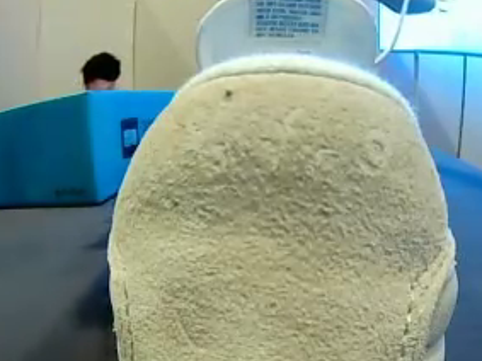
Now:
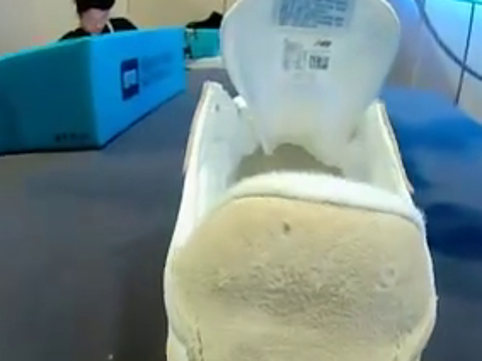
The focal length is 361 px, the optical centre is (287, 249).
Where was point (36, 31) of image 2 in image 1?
[43, 94]
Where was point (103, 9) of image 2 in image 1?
[108, 80]
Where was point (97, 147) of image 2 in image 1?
[96, 203]
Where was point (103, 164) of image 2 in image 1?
[100, 219]
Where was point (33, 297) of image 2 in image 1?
[16, 333]
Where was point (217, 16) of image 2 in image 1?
hidden
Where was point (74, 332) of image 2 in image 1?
out of view
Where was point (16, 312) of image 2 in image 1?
out of view
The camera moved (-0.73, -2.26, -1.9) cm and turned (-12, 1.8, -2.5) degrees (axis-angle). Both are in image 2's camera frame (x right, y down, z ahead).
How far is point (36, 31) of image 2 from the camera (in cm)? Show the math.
Same point in image 1: (43, 94)
Lens distortion: too large to triangulate
Estimated depth ≈ 164.2 cm
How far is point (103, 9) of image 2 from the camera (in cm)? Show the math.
Same point in image 1: (108, 80)
Lens distortion: too large to triangulate
Estimated depth ≈ 130.9 cm
